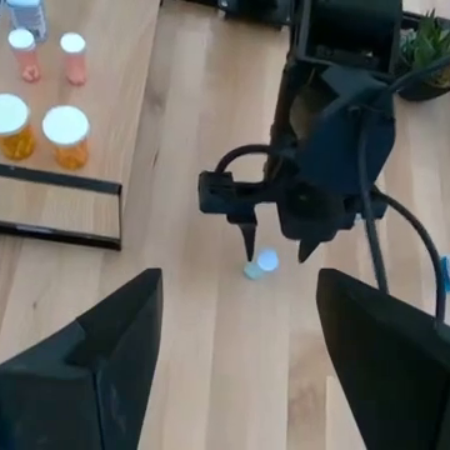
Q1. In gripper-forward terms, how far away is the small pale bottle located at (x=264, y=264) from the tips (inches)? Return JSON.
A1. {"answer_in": 12.3}

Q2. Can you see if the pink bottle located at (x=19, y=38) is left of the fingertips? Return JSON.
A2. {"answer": true}

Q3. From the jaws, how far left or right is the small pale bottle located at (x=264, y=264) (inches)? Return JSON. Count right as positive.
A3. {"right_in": 2.5}

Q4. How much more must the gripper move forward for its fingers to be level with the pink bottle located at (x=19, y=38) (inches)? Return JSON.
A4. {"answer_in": 14.9}

